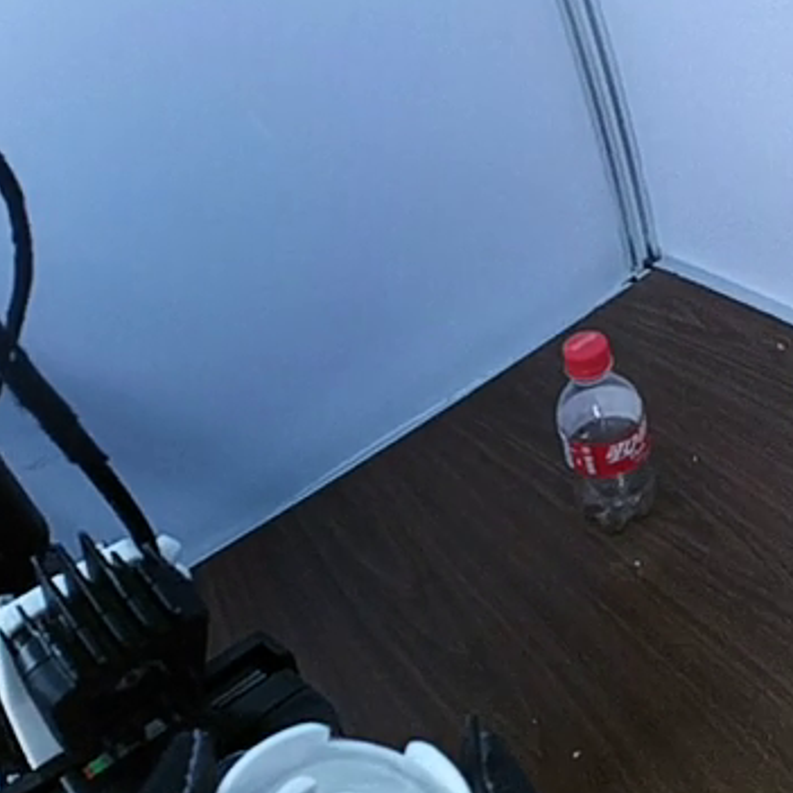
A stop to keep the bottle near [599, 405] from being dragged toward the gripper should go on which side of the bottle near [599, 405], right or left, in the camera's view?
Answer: left
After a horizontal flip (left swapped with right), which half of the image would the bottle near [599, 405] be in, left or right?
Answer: left
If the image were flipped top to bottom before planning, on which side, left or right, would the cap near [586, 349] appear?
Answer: right
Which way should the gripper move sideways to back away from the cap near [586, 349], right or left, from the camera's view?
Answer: left
